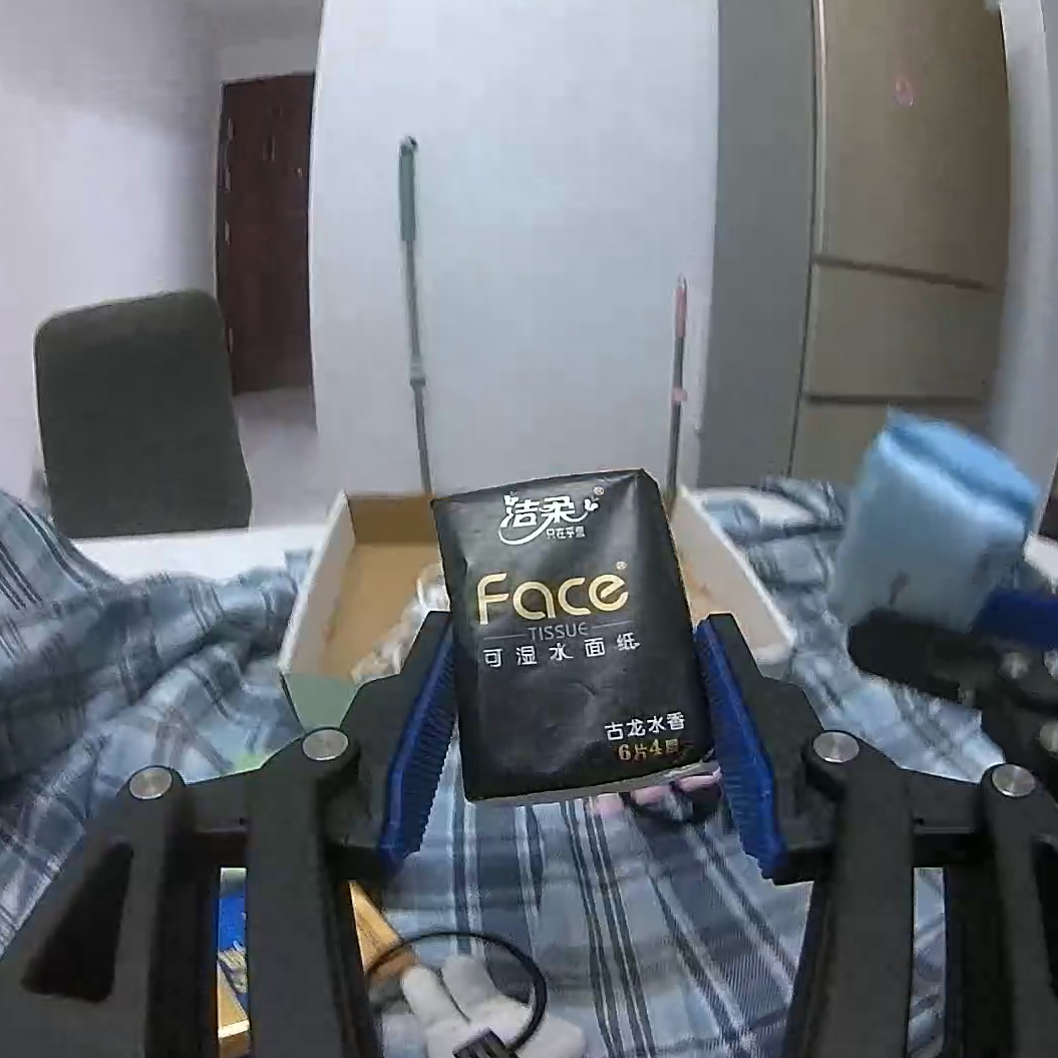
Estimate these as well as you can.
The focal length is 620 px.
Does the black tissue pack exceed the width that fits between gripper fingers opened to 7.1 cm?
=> No.
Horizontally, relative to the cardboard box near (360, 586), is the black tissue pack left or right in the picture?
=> Right.
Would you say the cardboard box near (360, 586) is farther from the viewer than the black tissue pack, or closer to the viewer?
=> Farther.
